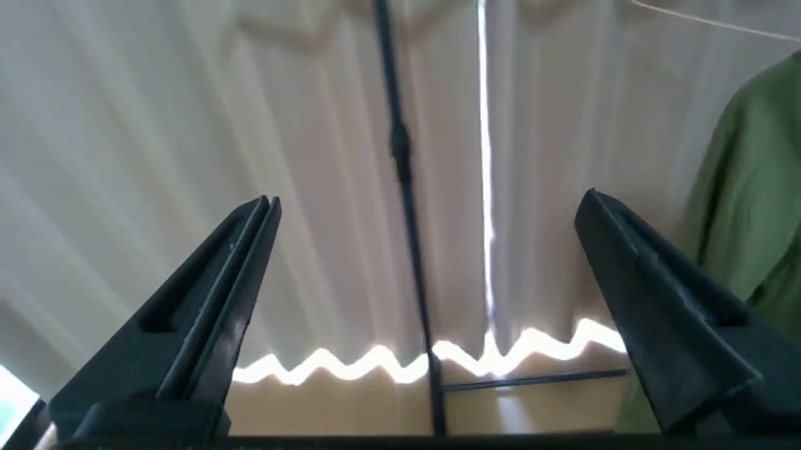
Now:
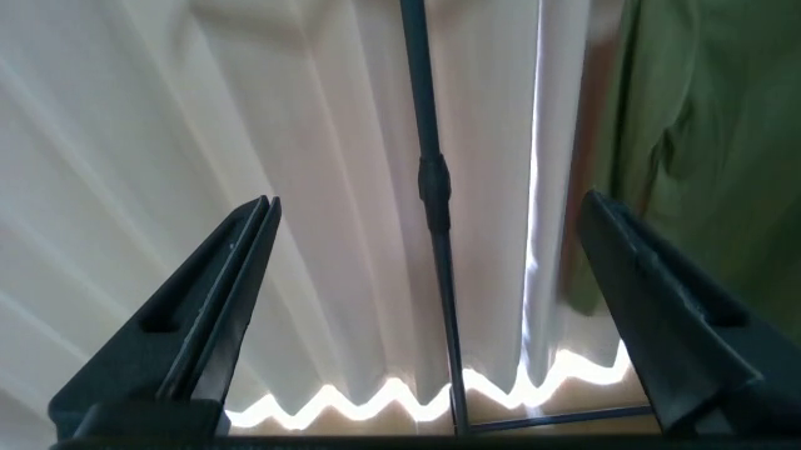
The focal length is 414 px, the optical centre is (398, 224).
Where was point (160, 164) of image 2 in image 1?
[203, 138]
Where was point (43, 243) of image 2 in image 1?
[105, 198]
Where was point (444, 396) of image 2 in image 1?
[423, 362]
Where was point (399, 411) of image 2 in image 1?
[383, 374]
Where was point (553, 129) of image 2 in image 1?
[499, 120]
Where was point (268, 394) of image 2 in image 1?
[270, 353]
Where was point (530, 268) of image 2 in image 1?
[490, 237]
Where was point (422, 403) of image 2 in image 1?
[403, 365]
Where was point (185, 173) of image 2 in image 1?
[220, 146]
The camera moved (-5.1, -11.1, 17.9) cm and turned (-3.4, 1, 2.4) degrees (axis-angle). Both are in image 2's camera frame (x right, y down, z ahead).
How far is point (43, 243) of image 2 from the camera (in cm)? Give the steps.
In image 1: (105, 198)
Lens distortion: small
Corrected for the turn = (105, 198) rotated by (3.4, -1, -2.4) degrees = (91, 185)
Disparity in y = 185 - 243 = -58 px
Pixels from centre = 185 - 224 = -39 px
Depth = (focal length * move down - pixels from centre * move ahead) / disparity = (414 * (-11.1) - (-39) * 17.9) / (-58) = (-4595.4 - (-698.1)) / (-58) = -3897.3 / (-58) = 67.2 cm
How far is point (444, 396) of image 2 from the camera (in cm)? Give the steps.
In image 1: (423, 362)
Lens distortion: small
Corrected for the turn = (423, 362) rotated by (3.4, -1, -2.4) degrees = (421, 334)
Disparity in y = 334 - 396 = -62 px
Pixels from centre = 334 - 224 = 110 px
Depth = (focal length * move down - pixels from centre * move ahead) / disparity = (414 * (-11.1) - 110 * 17.9) / (-62) = (-4595.4 - 1969) / (-62) = -6564.4 / (-62) = 105.9 cm
